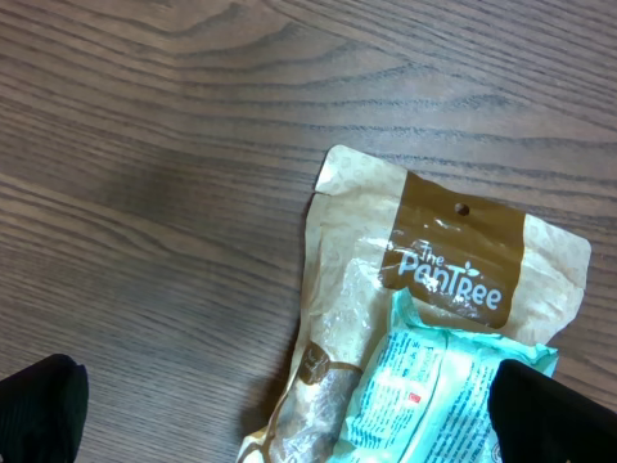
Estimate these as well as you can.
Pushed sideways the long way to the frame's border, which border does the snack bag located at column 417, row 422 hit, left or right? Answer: Left.
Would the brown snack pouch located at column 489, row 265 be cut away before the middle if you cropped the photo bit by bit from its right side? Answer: Yes.
